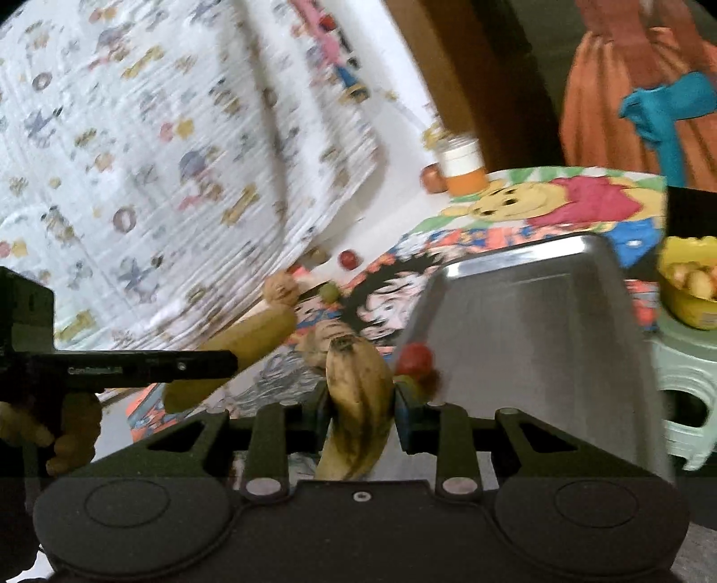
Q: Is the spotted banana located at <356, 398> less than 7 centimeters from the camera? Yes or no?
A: No
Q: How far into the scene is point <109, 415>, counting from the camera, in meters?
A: Around 0.398 meters.
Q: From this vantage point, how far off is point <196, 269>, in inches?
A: 16.9 inches or so.
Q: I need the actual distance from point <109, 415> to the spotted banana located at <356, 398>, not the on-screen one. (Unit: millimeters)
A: roughly 502 millimeters
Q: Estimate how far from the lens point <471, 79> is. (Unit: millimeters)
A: 523 millimeters or so.
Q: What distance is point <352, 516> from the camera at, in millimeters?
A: Roughly 50 millimeters.
